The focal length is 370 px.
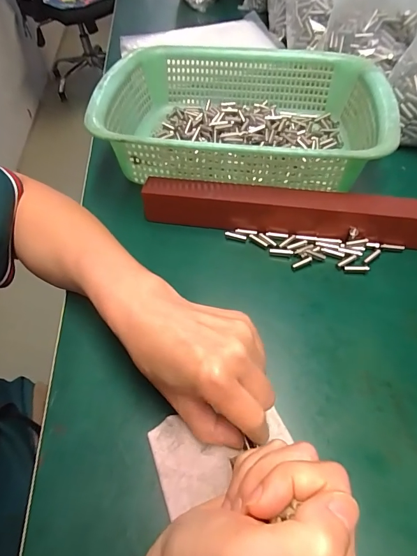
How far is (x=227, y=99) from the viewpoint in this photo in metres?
0.488

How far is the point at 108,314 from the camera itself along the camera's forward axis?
0.247 meters

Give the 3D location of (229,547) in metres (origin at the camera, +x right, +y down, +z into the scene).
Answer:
(0.007, 0.093, 0.127)

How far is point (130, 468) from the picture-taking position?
236 millimetres

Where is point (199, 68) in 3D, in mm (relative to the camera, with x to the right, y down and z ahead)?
(-12, -265, 467)

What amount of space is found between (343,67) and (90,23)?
1.950 meters

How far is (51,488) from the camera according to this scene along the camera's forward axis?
23.3 centimetres

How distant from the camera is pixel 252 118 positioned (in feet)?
1.369

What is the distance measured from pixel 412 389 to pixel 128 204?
0.443 meters

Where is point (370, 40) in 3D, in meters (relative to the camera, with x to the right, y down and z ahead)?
(0.194, -0.284, 0.442)

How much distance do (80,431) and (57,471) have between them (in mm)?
26

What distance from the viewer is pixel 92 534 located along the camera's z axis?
0.708ft

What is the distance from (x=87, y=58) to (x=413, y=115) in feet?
7.183

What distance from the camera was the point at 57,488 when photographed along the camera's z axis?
0.763 ft

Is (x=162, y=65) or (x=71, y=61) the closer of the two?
(x=162, y=65)

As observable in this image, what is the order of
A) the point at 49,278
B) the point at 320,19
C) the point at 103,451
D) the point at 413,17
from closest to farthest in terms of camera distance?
1. the point at 103,451
2. the point at 49,278
3. the point at 413,17
4. the point at 320,19

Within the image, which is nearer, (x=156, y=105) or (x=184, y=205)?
(x=184, y=205)

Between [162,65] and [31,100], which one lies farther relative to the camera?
[31,100]

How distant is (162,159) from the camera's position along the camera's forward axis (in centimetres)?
35.3

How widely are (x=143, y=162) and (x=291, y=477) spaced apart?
1.002 feet

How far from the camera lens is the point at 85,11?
177.0 centimetres

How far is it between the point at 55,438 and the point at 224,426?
0.117 meters

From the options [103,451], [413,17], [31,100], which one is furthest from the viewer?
[31,100]
